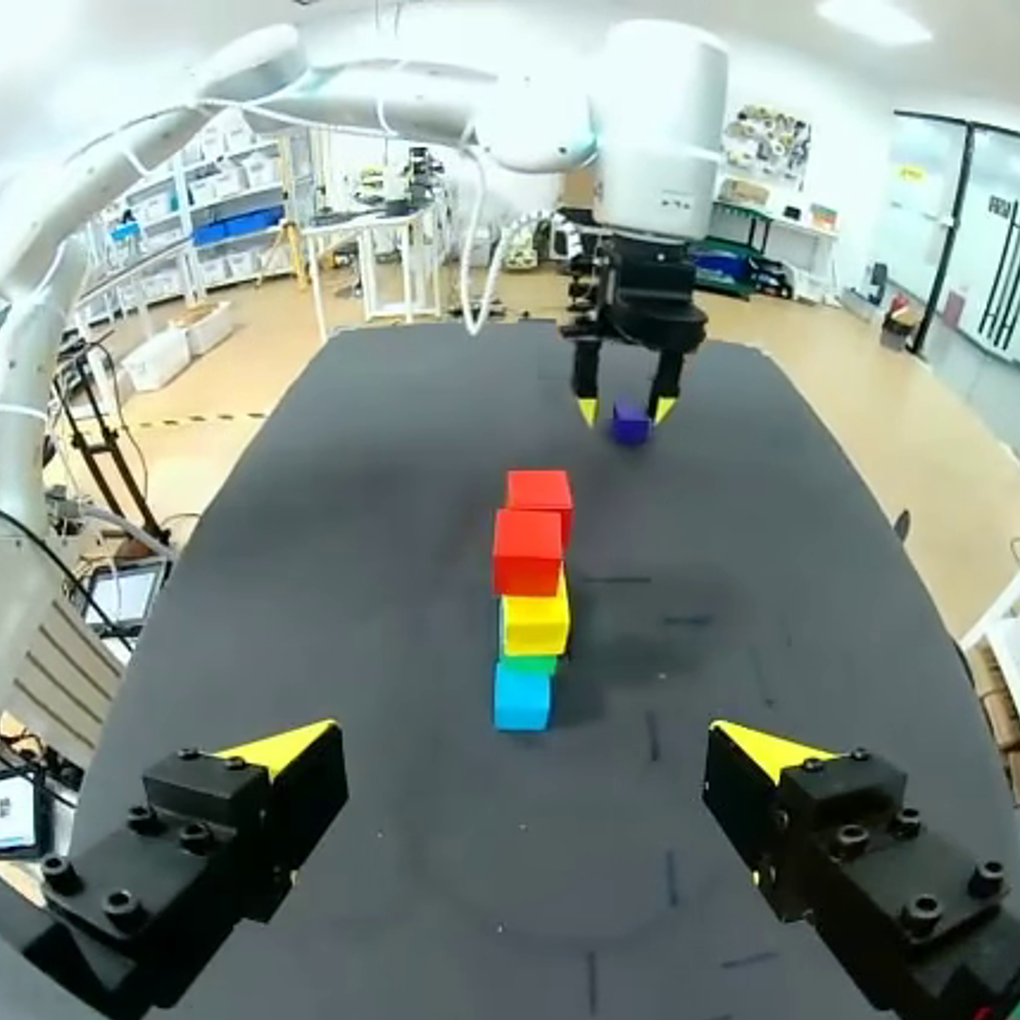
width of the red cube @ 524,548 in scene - 1.2 inches
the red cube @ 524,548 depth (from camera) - 8.9 inches
